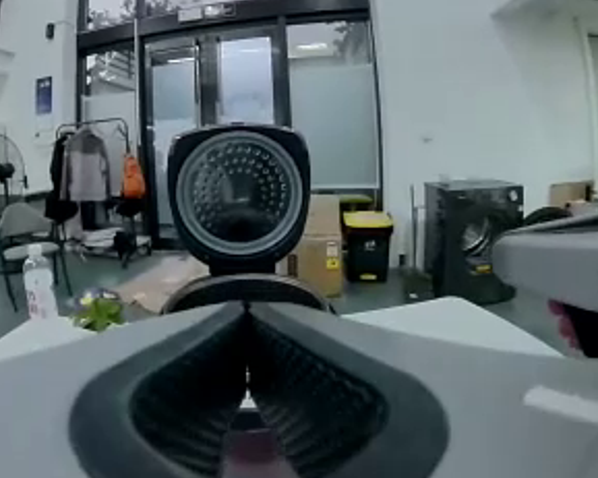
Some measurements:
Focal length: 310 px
**Locate any lid with one point.**
236,191

